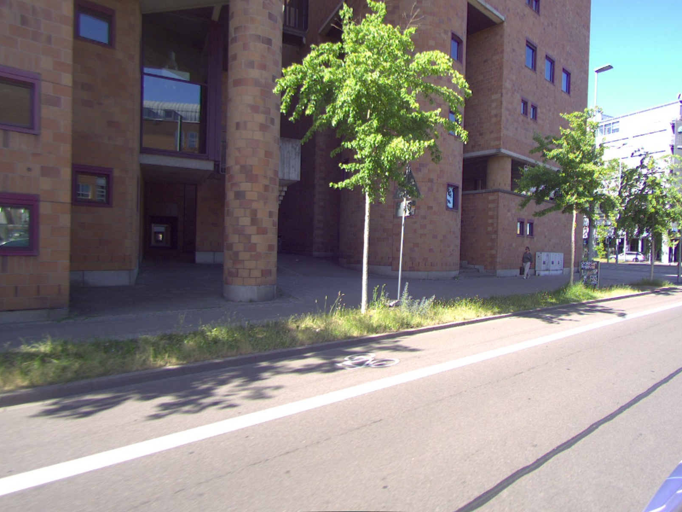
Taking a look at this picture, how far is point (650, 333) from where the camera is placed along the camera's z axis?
7.93 metres

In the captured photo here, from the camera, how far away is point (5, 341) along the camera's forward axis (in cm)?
582

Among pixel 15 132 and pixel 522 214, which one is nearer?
pixel 15 132

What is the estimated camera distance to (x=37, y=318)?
7553 millimetres

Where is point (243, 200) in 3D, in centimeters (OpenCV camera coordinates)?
(-232, -126, 1014)

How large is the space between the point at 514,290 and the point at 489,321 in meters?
6.49

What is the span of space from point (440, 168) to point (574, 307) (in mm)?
8889

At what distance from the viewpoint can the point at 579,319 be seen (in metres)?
9.69

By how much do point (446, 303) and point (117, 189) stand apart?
9.15 m

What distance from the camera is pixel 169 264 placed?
1667cm

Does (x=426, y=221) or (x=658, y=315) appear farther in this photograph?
(x=426, y=221)

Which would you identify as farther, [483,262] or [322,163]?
[322,163]

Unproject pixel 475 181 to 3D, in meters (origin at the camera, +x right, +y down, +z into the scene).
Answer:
(10.49, -5.57, 32.65)

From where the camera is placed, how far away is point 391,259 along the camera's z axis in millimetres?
18522

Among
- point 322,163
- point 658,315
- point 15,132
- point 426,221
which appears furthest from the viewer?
point 322,163

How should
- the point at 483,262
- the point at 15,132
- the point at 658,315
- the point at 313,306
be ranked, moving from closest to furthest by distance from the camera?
the point at 15,132, the point at 313,306, the point at 658,315, the point at 483,262

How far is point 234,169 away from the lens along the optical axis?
10184mm

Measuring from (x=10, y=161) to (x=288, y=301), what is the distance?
19.4 ft

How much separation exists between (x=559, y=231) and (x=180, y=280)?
23698 mm

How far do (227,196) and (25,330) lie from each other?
489cm

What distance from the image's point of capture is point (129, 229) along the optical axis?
1161cm

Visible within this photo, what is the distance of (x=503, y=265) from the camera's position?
877 inches

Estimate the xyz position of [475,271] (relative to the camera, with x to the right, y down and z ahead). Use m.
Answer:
(6.97, 0.76, 21.58)
